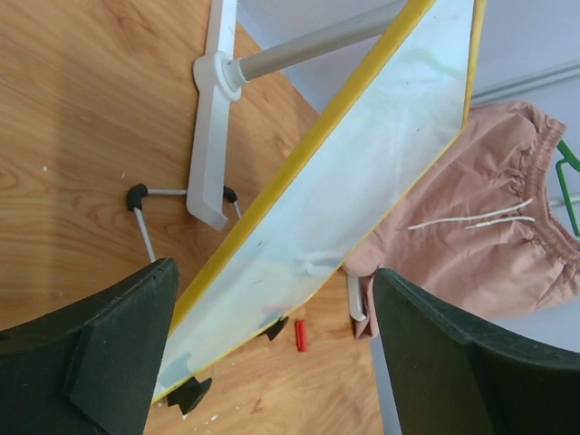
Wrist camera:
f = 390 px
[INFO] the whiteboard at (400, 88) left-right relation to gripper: right
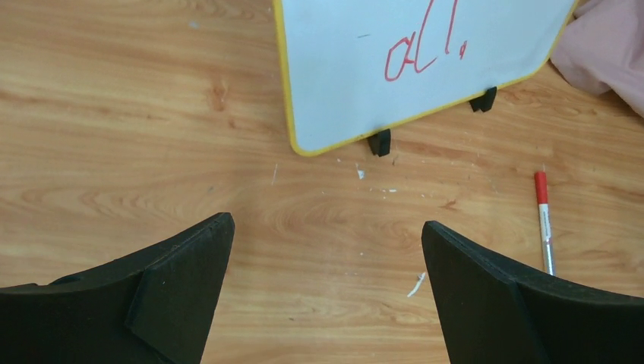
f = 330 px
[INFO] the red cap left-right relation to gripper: right
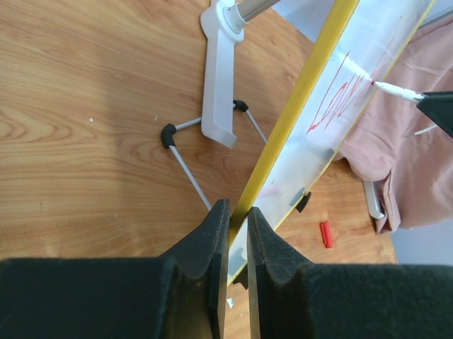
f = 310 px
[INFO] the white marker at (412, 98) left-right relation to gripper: right
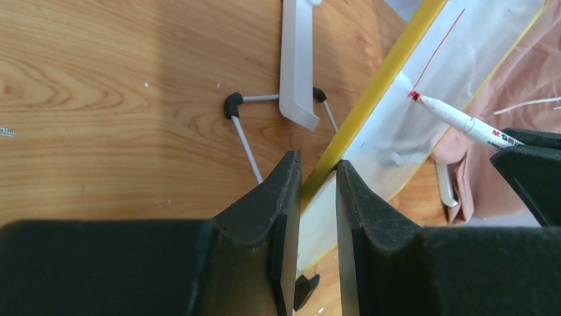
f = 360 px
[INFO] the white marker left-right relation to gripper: right
